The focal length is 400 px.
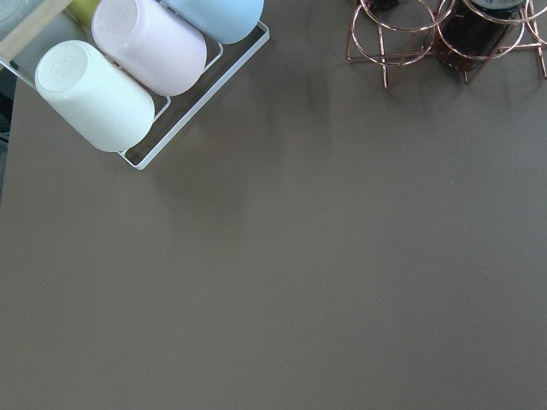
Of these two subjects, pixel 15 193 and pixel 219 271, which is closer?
pixel 219 271

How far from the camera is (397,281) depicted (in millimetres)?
422

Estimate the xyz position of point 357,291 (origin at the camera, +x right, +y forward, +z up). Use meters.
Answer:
(0.089, 0.424, -0.090)

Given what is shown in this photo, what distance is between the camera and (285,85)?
1.541 feet

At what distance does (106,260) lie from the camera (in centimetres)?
45.0

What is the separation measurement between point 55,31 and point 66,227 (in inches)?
8.36

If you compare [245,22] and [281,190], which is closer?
[245,22]

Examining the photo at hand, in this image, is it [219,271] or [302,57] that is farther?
[302,57]

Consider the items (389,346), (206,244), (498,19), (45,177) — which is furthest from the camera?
(45,177)

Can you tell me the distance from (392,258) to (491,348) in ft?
0.433

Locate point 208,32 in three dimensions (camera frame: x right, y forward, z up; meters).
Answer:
(-0.063, 0.378, 0.167)

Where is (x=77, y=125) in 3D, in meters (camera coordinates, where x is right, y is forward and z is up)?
(-0.169, 0.343, 0.070)

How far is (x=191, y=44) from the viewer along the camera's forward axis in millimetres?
364

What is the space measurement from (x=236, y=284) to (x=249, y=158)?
5.66 inches

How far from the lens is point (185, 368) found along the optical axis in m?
0.423

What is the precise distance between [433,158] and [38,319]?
476 mm

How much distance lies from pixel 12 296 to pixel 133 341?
15.3cm

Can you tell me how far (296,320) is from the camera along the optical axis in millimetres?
423

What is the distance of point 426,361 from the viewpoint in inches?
16.01

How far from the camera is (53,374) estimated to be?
432 millimetres

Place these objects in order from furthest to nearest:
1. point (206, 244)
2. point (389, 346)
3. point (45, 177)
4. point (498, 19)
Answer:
point (45, 177), point (206, 244), point (389, 346), point (498, 19)

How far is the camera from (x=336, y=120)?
458 mm

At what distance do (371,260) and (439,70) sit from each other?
235 mm
